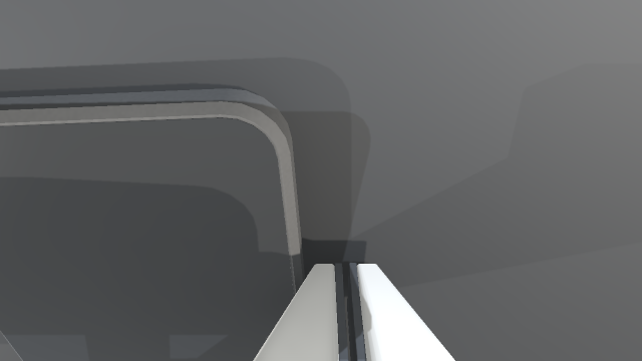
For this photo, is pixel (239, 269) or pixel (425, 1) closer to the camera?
The nearer one is pixel (425, 1).
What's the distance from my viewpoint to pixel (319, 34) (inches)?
Maybe 2.7 inches.
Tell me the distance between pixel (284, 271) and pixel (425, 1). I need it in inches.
It's about 2.2 inches.
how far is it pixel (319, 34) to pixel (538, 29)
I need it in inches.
Roughly 1.3 inches.
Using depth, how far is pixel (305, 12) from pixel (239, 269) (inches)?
The distance is about 2.0 inches.
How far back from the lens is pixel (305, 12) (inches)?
About 2.6 inches.
